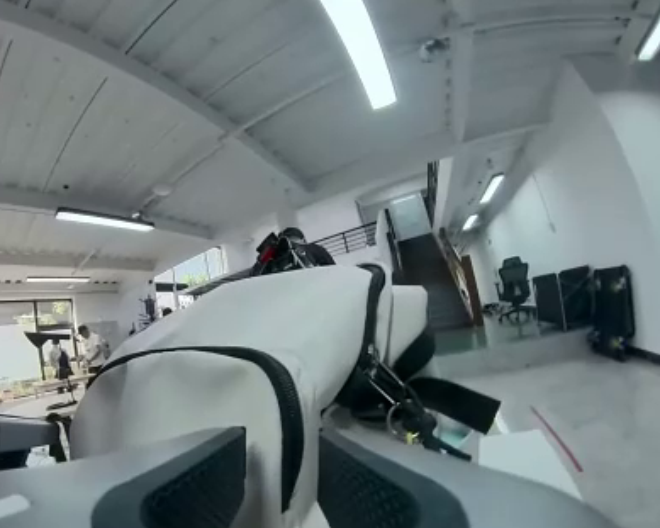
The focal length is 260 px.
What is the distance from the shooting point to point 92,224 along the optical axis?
2.66 meters

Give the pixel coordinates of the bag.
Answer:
(238, 325)

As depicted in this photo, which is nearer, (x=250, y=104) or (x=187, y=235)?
(x=250, y=104)

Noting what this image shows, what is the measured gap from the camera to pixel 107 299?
385.1cm

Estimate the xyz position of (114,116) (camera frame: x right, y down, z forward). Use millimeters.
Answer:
(-1648, -1281, 1513)

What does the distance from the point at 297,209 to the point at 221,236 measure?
140.9 centimetres

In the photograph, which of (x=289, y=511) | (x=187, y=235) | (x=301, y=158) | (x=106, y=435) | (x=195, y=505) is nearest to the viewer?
(x=195, y=505)

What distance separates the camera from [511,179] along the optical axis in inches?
158.09

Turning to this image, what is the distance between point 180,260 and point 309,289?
15.507 feet

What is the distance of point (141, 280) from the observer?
4229mm

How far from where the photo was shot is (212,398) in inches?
4.62

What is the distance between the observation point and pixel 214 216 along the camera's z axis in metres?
3.71

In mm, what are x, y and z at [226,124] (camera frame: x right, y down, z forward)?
(-851, -1243, 2016)

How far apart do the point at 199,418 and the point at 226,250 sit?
15.801ft

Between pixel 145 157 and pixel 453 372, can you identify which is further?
pixel 453 372

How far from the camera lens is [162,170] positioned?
238.0cm

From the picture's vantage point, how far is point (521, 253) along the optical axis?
398.7 centimetres

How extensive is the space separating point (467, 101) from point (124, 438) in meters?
3.11
